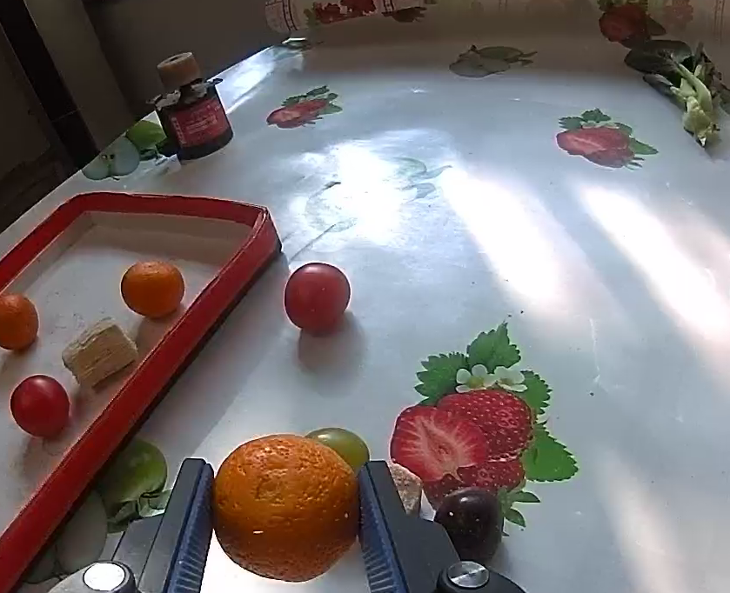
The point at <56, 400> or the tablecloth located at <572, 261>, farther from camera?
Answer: the tablecloth located at <572, 261>
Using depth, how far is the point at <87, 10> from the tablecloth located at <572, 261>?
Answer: 219.4 cm
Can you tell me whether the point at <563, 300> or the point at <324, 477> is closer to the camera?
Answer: the point at <324, 477>
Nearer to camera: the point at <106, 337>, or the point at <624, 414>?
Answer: the point at <624, 414>
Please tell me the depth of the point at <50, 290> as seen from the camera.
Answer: 34.0 cm
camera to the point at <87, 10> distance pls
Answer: 172.1 cm
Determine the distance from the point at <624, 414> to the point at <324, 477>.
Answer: 14.8 cm
